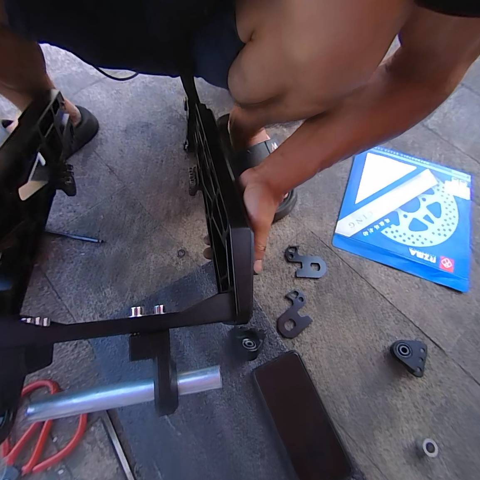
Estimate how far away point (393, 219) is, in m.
0.507
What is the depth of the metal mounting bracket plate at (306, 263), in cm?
46.0
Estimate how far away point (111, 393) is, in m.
0.227
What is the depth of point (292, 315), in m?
0.428
